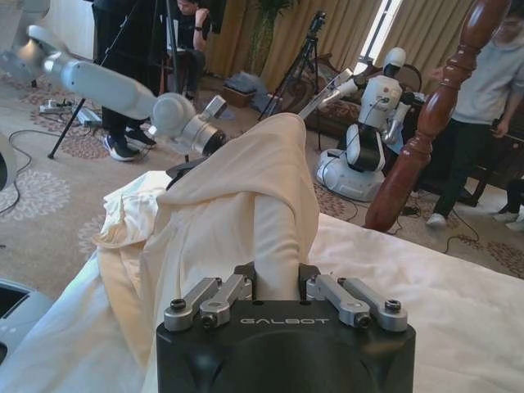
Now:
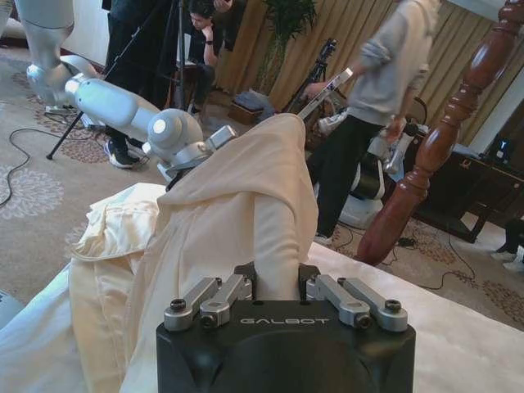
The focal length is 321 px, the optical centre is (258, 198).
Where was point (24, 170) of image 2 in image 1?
[28, 171]
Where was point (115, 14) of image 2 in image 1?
[100, 4]
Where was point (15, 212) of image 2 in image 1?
[25, 213]
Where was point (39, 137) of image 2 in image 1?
[38, 138]
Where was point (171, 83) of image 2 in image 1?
[163, 71]
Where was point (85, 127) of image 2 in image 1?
[82, 123]
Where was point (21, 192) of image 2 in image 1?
[29, 193]
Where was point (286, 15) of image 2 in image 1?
out of view
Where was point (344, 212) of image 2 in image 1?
[346, 186]
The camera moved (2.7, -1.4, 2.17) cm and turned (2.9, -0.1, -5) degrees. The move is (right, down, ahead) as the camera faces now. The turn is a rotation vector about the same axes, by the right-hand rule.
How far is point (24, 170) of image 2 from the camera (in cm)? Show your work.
Match in image 1: (28, 171)
Lens distortion: small
Without the rotation = (28, 171) rotated by (-2.9, 0.1, 5) degrees = (32, 168)
Shift in x = 32 - 24 = 8 px, too small to triangulate
Depth ≈ 163.5 cm
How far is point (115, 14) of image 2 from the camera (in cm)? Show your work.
Match in image 1: (100, 4)
Lens distortion: small
Without the rotation = (100, 4) rotated by (-2.9, 0.1, 5) degrees = (122, 13)
Shift in x = 122 - 115 = 7 px, too small to triangulate
Depth ≈ 159.6 cm
